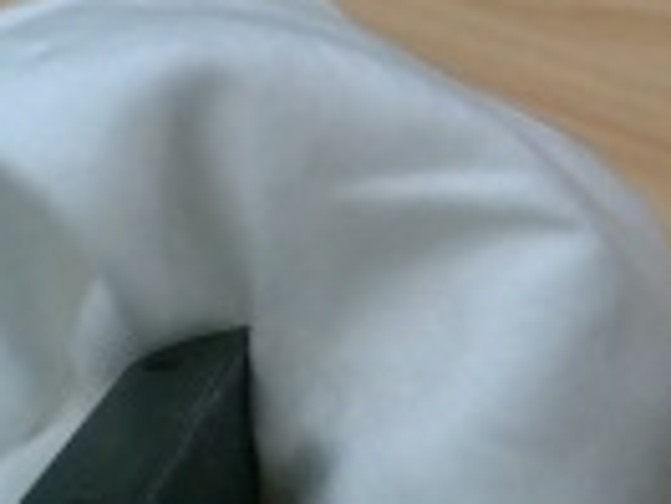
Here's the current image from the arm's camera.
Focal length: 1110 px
Where along the depth axis is the surface at (124, 140), counting from the camera?
1: 7 centimetres
2: 11 centimetres
Answer: 2
Q: distance between the surface at (124, 140) and the surface at (165, 379)? Round it.
Answer: 3 centimetres.
nearer the camera? the surface at (165, 379) or the surface at (399, 160)
1: the surface at (399, 160)
2: the surface at (165, 379)
Answer: 2
Where along the depth axis is the surface at (190, 190), counting from the camera?
1: 12 centimetres
2: 18 centimetres
Answer: 1
